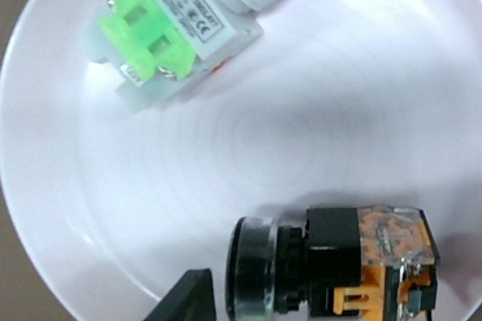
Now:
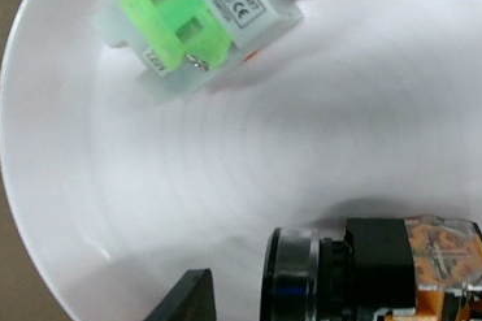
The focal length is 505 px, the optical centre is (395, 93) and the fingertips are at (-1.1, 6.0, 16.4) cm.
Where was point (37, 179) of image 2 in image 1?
[33, 186]
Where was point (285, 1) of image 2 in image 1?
[244, 19]
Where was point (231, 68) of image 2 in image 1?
[200, 78]
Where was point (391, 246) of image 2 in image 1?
[342, 229]
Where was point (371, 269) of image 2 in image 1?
[323, 249]
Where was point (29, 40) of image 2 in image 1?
[23, 60]
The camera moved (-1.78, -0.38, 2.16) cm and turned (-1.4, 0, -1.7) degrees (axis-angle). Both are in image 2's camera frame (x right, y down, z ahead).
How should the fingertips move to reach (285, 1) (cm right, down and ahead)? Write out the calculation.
Match in image 1: (244, 19)
Lens distortion: small
Without the rotation = (244, 19) rotated by (1.4, 0, 1.7) degrees = (246, 2)
Disparity in x = 246 − 285 = -39 px
Pixels from centre = 246 − 395 = -149 px
Depth = (focal length × move right − pixels from centre × move ahead) / disparity = (505 × (-1.78) − (-149) × 2.16) / (-39) = (-898.9 − (-321.84)) / (-39) = -577.06 / (-39) = 14.8 cm
Right of the camera = (x − centre x) × depth / focal length = (285 − 395) × 14.8 / 505 = -3.2 cm
Down from the camera = (y − centre y) × depth / focal length = (1 − 93) × 14.8 / 505 = -2.7 cm
Offset = (right, down, depth) − fingertips = (-3.2, -2.7, 14.8) − (-1.1, 6.0, 16.4) = (-2.1, -8.7, -1.6) cm
Between the fingers? no
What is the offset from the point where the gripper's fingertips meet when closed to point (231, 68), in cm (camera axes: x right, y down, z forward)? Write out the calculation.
Match in image 1: (200, 78)
Lens distortion: small
Without the rotation = (200, 78) rotated by (1.4, 0, 1.7) degrees = (200, 60)
Disparity in x = 200 − 231 = -31 px
Pixels from centre = 200 − 395 = -195 px
Depth = (focal length × move right − pixels from centre × move ahead) / disparity = (505 × (-1.78) − (-195) × 2.16) / (-31) = (-898.9 − (-421.2)) / (-31) = -477.7 / (-31) = 15.4 cm
Right of the camera = (x − centre x) × depth / focal length = (231 − 395) × 15.4 / 505 = -5.0 cm
Down from the camera = (y − centre y) × depth / focal length = (68 − 93) × 15.4 / 505 = -0.8 cm
Offset = (right, down, depth) − fingertips = (-5.0, -0.8, 15.4) − (-1.1, 6.0, 16.4) = (-3.9, -6.8, -1.0) cm
Between the fingers? no
